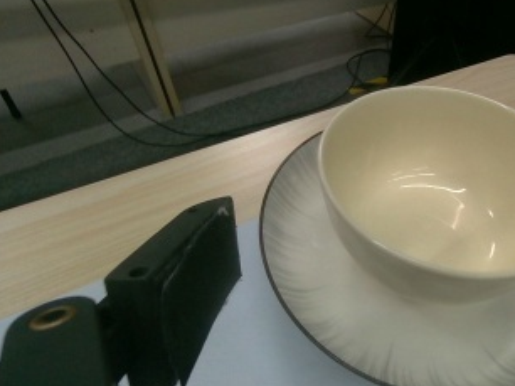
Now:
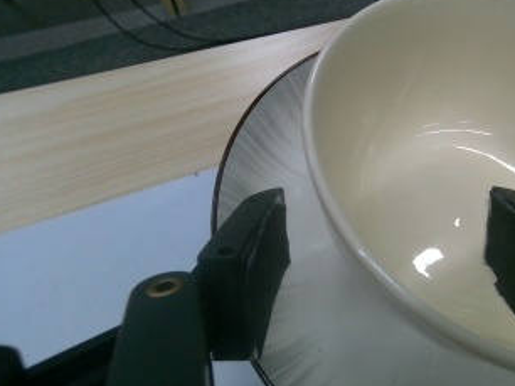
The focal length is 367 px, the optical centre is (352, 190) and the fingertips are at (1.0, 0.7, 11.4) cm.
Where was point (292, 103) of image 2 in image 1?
[301, 170]
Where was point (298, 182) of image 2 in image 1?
[312, 223]
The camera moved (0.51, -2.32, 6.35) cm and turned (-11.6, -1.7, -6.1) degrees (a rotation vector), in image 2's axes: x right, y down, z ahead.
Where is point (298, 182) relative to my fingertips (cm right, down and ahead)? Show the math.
Same point in image 1: (312, 223)
Lens distortion: small
Without the rotation = (312, 223) rotated by (11.6, 1.7, 6.1) degrees = (324, 145)
Parallax in y = 145 - 182 = -37 px
Pixels from centre = 145 - 190 = -45 px
Depth = (focal length * move down - pixels from centre * move ahead) / parallax = (367 * (-2.32) - (-45) * 6.35) / (-37) = (-851.44 - (-285.75)) / (-37) = -565.69 / (-37) = 15.3 cm
Right of the camera = (x - centre x) * depth / focal length = (298 - 352) * 15.3 / 367 = -2.3 cm
Down from the camera = (y - centre y) * depth / focal length = (182 - 190) * 15.3 / 367 = -0.3 cm
Offset = (right, down, depth) - fingertips = (-2.3, -0.3, 15.3) - (1.0, 0.7, 11.4) = (-3.3, -1.0, 3.9) cm
Between the fingers? no
